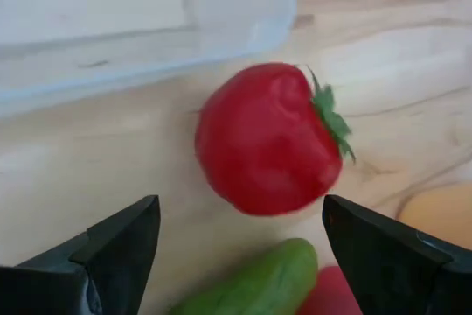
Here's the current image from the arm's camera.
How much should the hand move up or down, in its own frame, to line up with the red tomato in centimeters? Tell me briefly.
The red tomato is 2.7 centimeters up.

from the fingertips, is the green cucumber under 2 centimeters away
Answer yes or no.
no

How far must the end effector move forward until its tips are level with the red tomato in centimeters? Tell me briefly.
Around 0.9 centimeters forward.

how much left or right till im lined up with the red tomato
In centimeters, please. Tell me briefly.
About 1.1 centimeters right.

